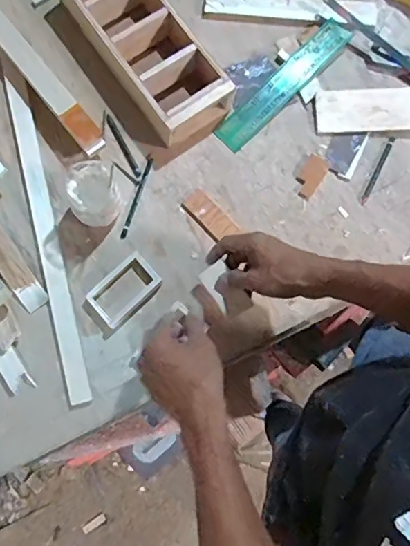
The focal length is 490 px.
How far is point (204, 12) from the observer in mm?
727

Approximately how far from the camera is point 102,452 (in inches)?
27.35

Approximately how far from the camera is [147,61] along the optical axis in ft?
2.35

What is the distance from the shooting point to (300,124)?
710 mm

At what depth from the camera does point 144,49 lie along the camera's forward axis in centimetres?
70.6

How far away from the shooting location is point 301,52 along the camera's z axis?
2.372 ft

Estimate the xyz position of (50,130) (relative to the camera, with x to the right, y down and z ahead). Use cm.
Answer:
(-21.8, -20.2, 67.3)

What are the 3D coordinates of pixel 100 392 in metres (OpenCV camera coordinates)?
(-0.134, 0.152, 0.630)

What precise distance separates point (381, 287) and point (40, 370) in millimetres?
430

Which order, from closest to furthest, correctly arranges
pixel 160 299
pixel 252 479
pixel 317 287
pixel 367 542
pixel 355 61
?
pixel 367 542 → pixel 317 287 → pixel 160 299 → pixel 355 61 → pixel 252 479

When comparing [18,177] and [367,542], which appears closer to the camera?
[367,542]

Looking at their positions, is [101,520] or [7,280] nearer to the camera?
[7,280]

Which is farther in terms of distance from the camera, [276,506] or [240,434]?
[240,434]

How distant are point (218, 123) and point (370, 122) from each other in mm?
224

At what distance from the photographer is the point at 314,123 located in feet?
2.33

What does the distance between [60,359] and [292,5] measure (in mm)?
618

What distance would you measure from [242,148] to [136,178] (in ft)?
0.52

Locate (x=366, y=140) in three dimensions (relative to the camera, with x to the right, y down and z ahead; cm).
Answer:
(23.5, -19.4, 71.1)

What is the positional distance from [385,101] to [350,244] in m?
0.22

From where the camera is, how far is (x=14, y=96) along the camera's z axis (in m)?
0.68

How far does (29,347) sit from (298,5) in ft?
2.08

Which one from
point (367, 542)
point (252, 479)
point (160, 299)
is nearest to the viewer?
point (367, 542)

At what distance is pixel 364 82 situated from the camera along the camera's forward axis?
2.454ft
